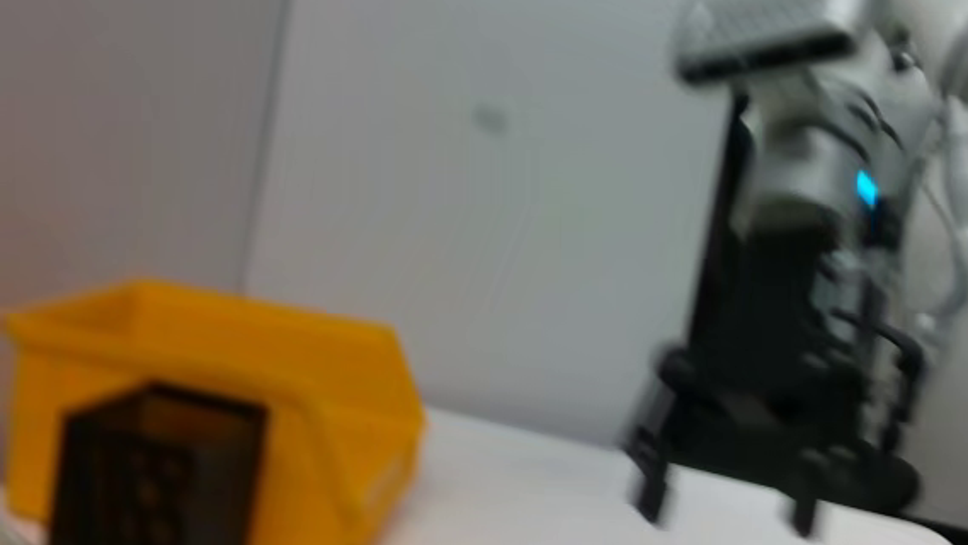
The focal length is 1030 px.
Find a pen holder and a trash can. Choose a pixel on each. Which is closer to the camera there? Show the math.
Pen holder: at (150, 486), depth ≈ 46.9 cm
Trash can: at (291, 423), depth ≈ 55.3 cm
Depths: 46.9 < 55.3
Closer to the camera: pen holder
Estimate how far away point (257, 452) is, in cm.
52.3
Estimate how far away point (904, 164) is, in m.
2.325
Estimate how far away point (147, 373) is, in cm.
56.1
